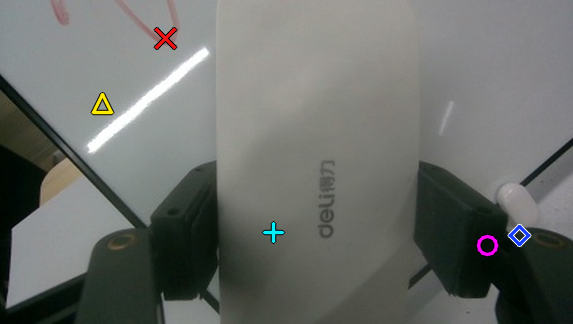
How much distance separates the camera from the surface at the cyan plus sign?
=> 8.8 centimetres or so.
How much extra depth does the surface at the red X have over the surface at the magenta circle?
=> Depth difference is 3.2 centimetres.
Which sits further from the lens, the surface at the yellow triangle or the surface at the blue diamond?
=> The surface at the yellow triangle is further.
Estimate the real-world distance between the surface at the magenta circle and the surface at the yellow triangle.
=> I'd say 12.1 centimetres.
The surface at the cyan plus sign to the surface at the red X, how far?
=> It comes to 7.5 centimetres.
